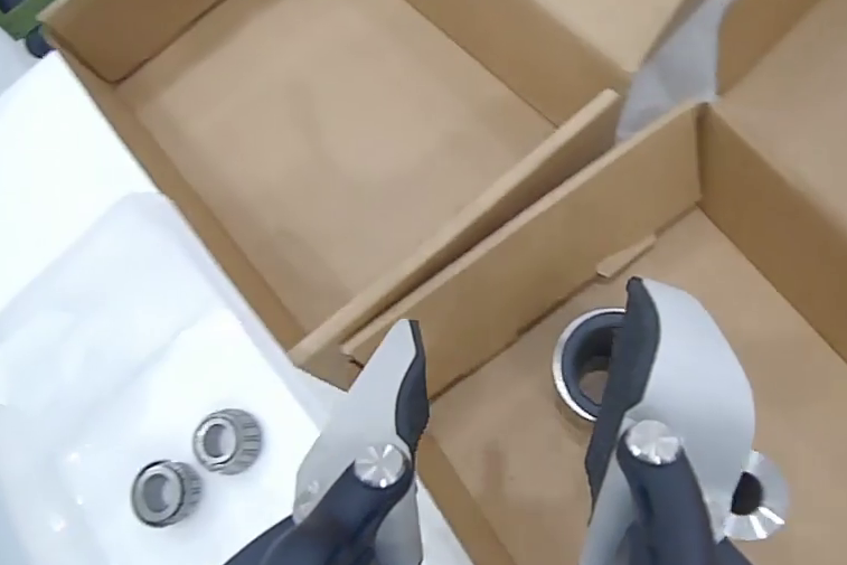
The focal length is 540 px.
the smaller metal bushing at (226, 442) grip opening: 3.9 centimetres.
